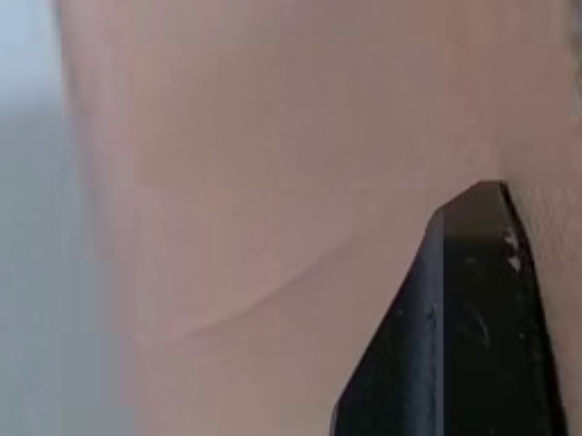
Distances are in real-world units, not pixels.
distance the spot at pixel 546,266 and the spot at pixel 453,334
0.013 metres

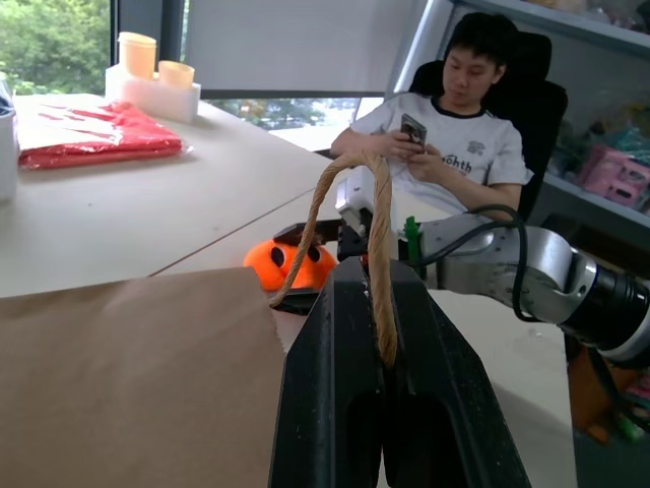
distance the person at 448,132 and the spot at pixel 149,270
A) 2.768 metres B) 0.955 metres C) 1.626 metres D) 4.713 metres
B

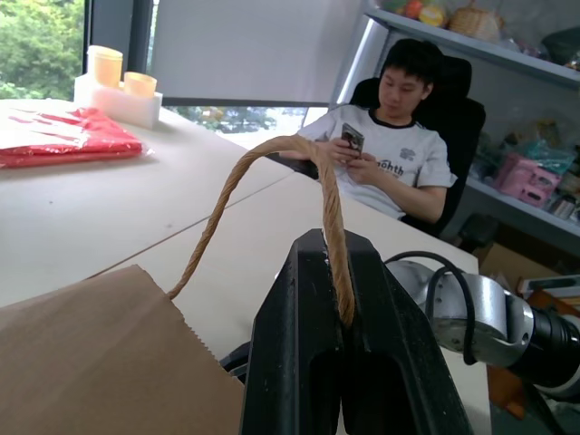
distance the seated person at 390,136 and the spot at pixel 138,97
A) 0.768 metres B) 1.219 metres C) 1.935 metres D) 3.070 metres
A

